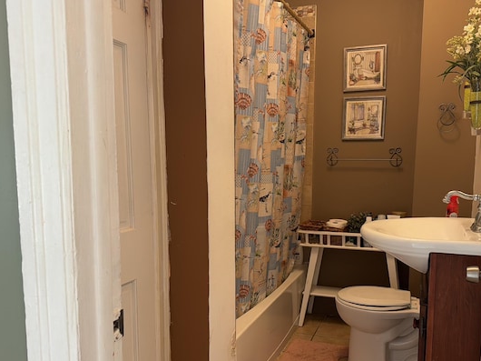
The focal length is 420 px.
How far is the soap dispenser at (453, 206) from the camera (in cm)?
213.7
